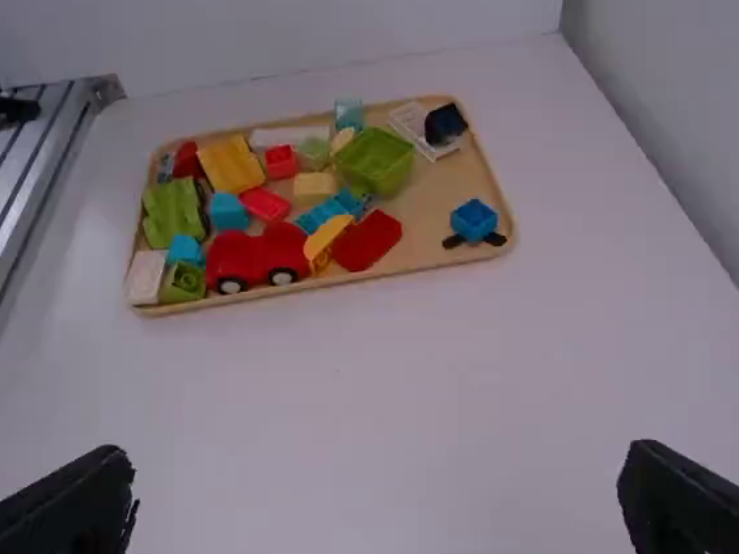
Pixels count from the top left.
Given the yellow-orange block @ (232,165) and the spot at (730,155), return the one farther from the camera.
The more distant is the yellow-orange block @ (232,165).
Given the spot at (658,476) and the spot at (305,277), return the one farther from the camera.
The more distant is the spot at (305,277).
Given the spot at (582,246) and the spot at (379,549), return the one farther from the camera.
The more distant is the spot at (582,246).
